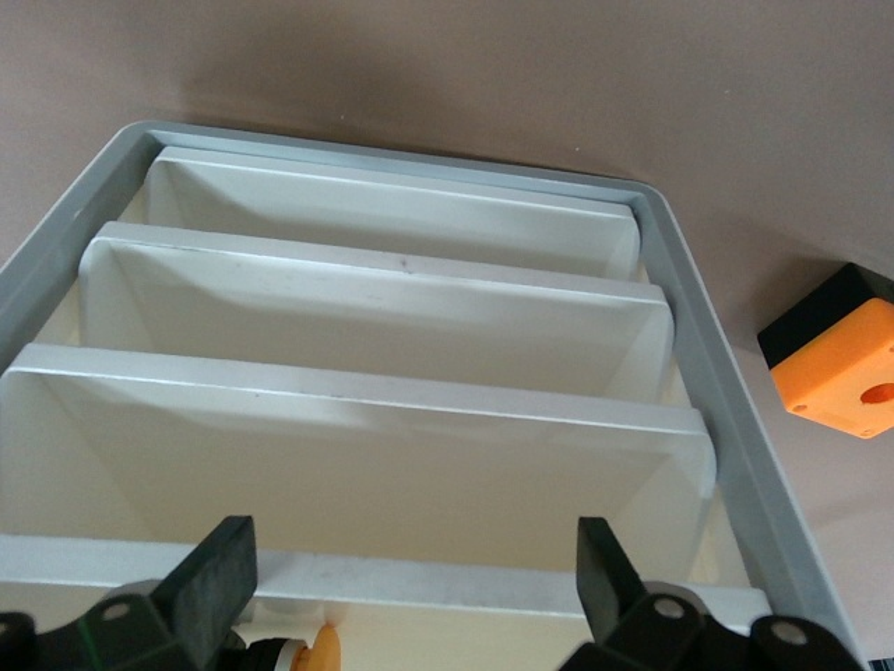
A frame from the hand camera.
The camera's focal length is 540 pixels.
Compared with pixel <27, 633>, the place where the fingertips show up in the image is higher.
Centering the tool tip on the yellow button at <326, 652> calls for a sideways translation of 1 inch to the left.
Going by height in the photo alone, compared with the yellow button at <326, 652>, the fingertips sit higher.
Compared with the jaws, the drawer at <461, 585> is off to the right.
